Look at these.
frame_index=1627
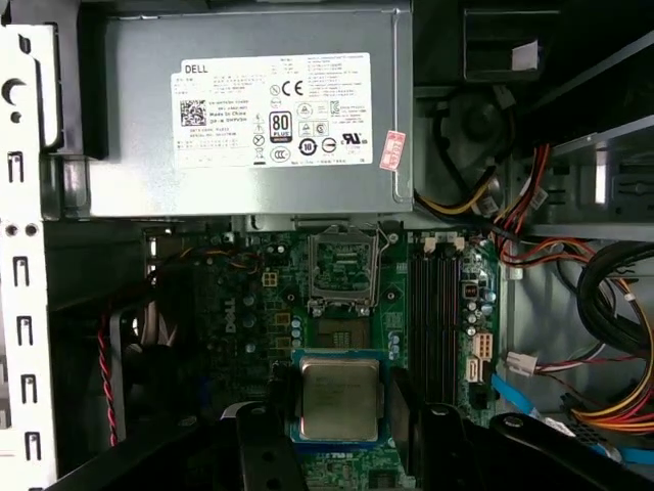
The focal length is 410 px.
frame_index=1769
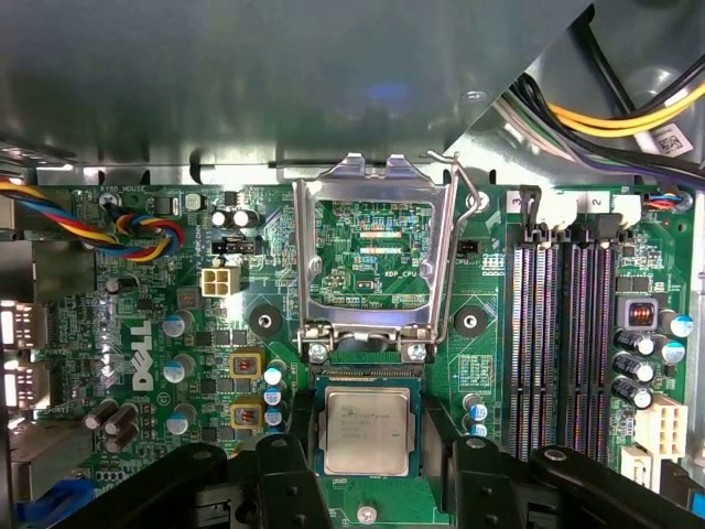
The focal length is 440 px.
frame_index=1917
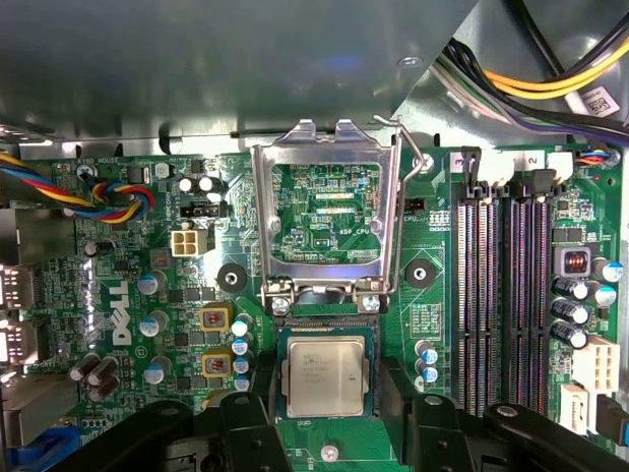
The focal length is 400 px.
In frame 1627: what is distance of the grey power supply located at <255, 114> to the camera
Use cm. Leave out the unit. 15.7
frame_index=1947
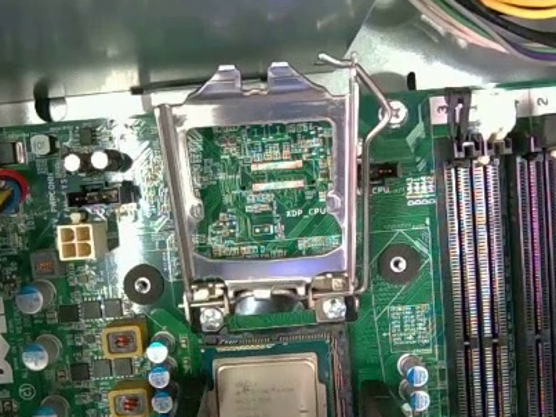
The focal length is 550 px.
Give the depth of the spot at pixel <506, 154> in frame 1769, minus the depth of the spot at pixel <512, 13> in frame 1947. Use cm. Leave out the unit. 2.6
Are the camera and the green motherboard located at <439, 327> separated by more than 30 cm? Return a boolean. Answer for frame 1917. false
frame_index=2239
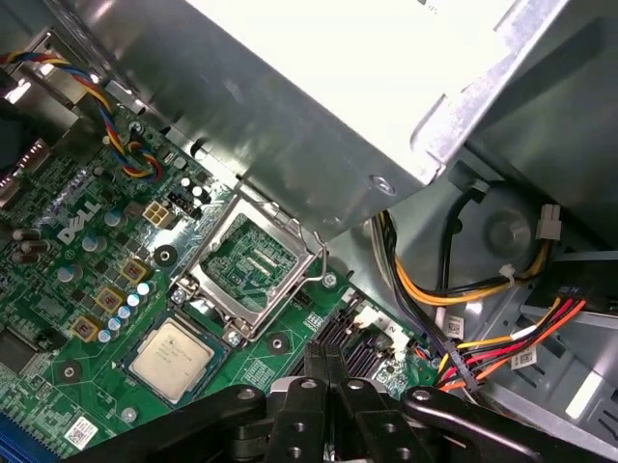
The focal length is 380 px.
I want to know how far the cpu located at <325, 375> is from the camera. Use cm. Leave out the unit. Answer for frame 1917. 15.5
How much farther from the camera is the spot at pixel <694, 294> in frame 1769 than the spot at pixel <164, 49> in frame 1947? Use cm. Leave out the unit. 3.8
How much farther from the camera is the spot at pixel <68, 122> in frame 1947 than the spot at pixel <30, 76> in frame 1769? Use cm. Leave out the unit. 8.0
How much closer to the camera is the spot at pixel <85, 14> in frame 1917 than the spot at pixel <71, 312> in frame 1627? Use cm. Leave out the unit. 9.7
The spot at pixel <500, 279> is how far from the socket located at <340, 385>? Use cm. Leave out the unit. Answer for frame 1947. 5.6
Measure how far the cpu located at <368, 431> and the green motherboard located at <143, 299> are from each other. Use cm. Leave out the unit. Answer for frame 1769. 9.5
